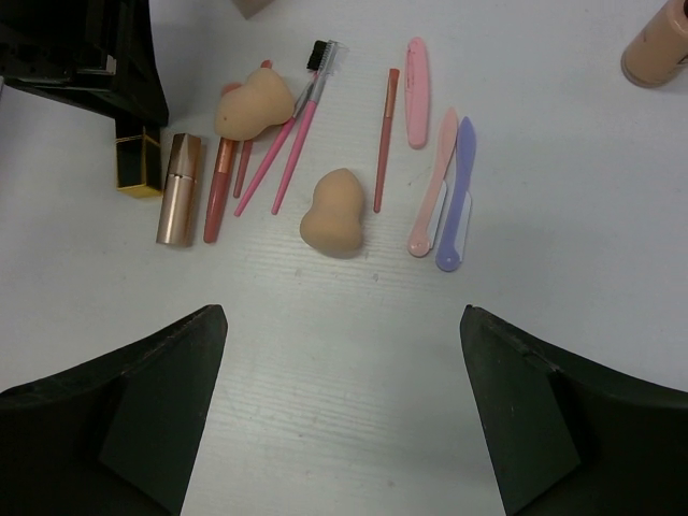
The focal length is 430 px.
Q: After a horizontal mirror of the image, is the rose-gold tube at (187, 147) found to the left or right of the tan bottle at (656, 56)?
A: right
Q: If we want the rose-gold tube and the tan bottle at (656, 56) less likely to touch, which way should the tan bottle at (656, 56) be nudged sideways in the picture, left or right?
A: right
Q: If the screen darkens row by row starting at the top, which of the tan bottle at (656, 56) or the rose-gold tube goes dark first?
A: the tan bottle
